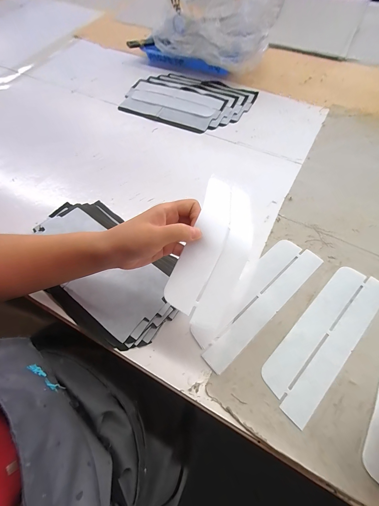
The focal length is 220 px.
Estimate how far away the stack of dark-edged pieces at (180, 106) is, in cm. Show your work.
Edge pixels: (130, 88), (241, 116)
Actual span ≈ 27.7 cm
Apparent span = √((241 - 130)² + (116 - 88)²) = 114 px
Depth = focal length × actual span / apparent span = 220 × 27.7 / 114 = 53.5 cm
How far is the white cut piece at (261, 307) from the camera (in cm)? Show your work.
Edge pixels: (306, 250), (204, 361)
Actual span ≈ 21.6 cm
Apparent span = √((306 - 204)² + (361 - 250)²) = 151 px
Depth = focal length × actual span / apparent span = 220 × 21.6 / 151 = 31.5 cm
